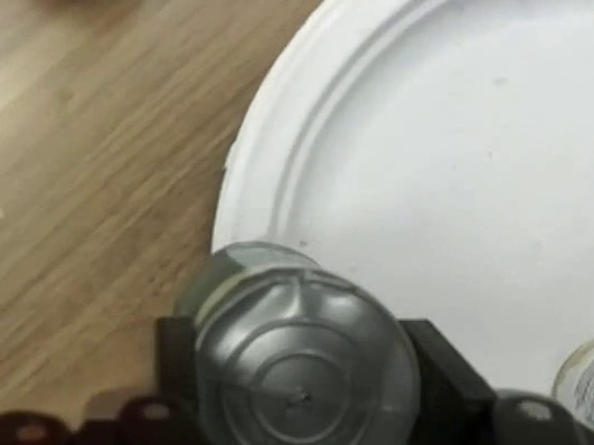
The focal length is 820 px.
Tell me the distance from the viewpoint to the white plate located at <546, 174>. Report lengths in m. 0.271 m
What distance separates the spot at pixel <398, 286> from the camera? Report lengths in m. 0.266 m
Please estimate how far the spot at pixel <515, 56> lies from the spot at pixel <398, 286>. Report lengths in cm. 7.7 cm
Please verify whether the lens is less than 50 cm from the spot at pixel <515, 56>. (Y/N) Y
